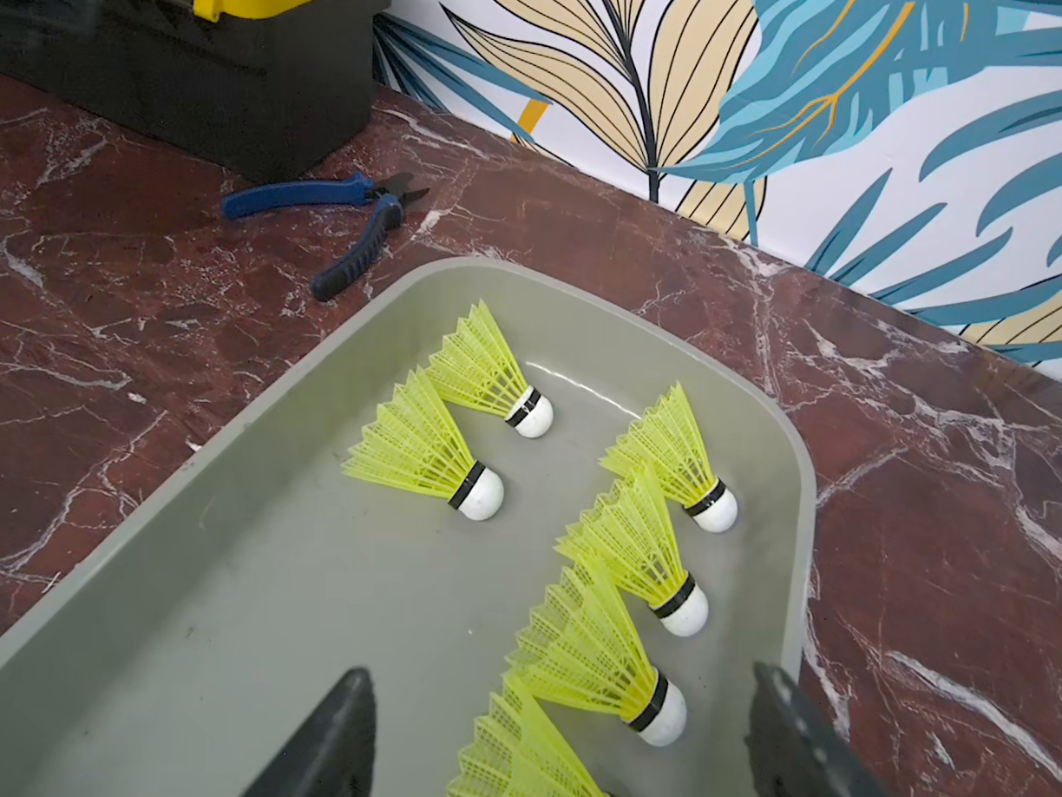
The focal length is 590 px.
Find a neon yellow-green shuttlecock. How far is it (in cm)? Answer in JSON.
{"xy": [409, 451], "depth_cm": 29.8}
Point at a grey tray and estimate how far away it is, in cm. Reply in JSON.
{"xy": [276, 574], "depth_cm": 28.2}
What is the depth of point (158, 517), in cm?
23.1
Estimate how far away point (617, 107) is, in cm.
57.5
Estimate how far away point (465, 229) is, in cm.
49.1
